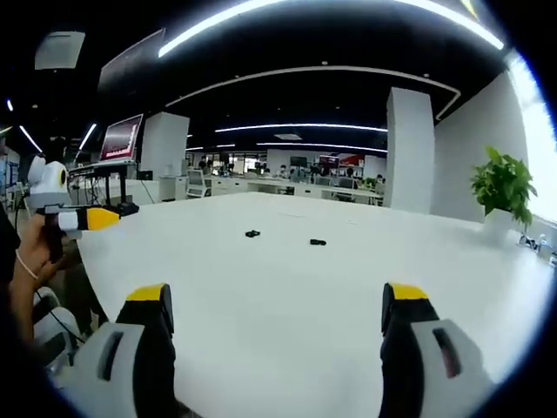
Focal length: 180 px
Work out how far pixel (x=412, y=138) is from the camera's viewpoint. Answer in centimetres. -> 204.7
Of the two, pixel (x=218, y=311) and pixel (x=392, y=273), which is closest to the camera? -> pixel (x=218, y=311)
What's the range from the camera to pixel (x=431, y=190) (centimetres)? -> 205.3
More than 190 cm between the camera and pixel (x=328, y=210)? -> no
how about pixel (x=338, y=293), is it farther than 30 cm from the camera -> no
